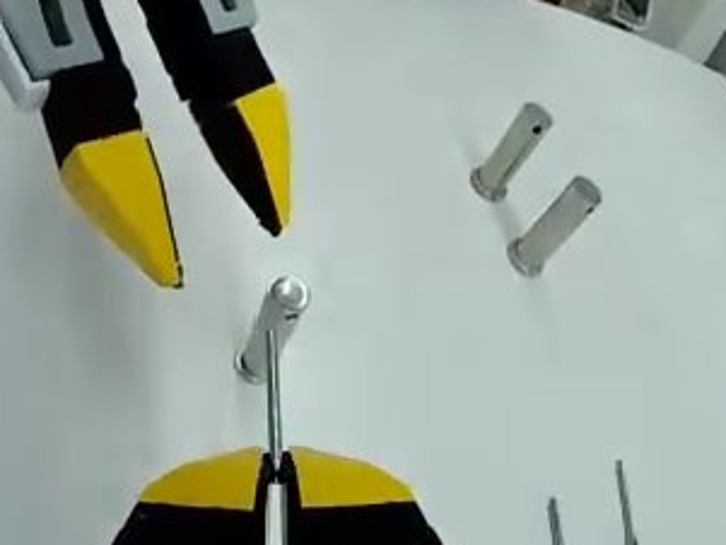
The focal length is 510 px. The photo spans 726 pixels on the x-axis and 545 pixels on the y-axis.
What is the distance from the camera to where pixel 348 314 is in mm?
235

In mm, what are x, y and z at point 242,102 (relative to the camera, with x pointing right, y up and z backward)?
(-36, 53, -150)

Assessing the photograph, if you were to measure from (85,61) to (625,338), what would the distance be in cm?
31.5

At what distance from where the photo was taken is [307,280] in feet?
0.780

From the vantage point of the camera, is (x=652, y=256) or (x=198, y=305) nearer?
(x=198, y=305)

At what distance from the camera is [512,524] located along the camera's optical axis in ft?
0.675

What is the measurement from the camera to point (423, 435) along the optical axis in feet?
0.709

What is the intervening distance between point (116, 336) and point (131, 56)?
196mm

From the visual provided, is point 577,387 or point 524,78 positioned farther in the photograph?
point 524,78

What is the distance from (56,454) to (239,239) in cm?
12.8

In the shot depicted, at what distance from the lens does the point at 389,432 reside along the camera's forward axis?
8.32 inches

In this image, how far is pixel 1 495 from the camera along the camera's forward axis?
0.141m

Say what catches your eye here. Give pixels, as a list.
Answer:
- cotter pin (276,408)

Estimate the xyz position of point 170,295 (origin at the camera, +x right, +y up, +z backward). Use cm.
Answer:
(-8.2, -1.1, -21.0)

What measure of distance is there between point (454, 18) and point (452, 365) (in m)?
0.357

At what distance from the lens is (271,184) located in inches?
6.31

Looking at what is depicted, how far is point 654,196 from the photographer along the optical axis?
0.398 metres

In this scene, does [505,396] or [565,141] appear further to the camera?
[565,141]
